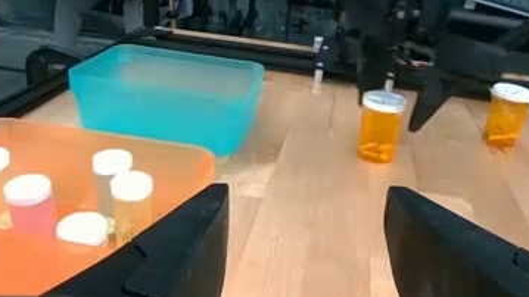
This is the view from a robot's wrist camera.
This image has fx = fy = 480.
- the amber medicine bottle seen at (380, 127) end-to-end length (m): 0.077
